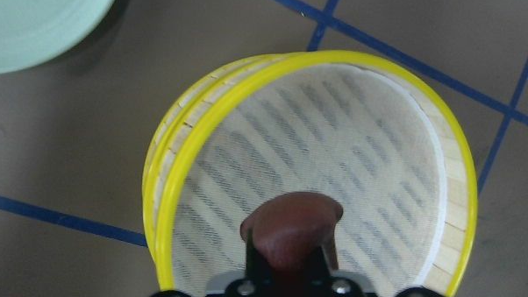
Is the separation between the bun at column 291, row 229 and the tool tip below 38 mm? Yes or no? yes
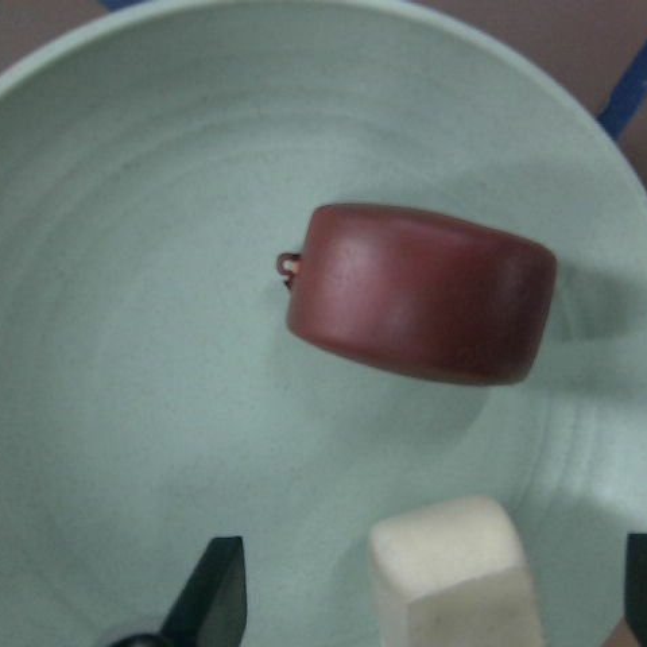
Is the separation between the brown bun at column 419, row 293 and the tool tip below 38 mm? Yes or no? no
